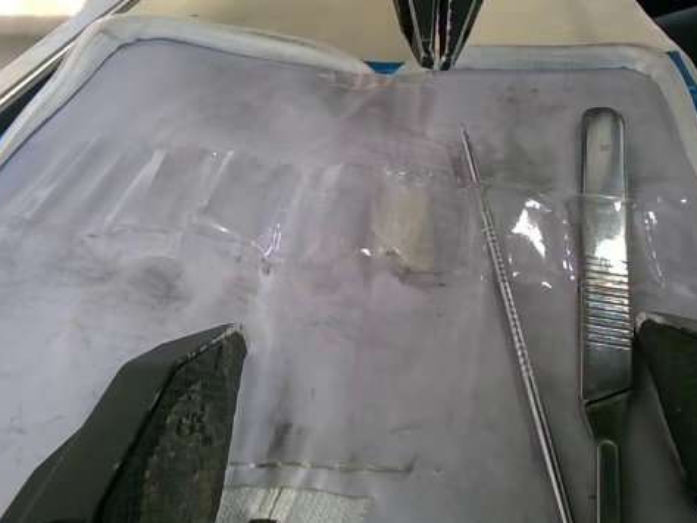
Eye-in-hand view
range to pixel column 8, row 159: 15.0 centimetres.
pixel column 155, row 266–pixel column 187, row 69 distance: 8.6 centimetres.
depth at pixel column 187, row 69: 18.3 centimetres.
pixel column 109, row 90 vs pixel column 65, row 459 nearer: Pixel column 65, row 459.
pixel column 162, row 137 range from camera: 15.2 centimetres.
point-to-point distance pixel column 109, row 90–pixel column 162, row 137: 3.4 centimetres.
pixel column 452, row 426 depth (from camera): 9.3 centimetres.
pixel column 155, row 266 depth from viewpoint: 12.1 centimetres.
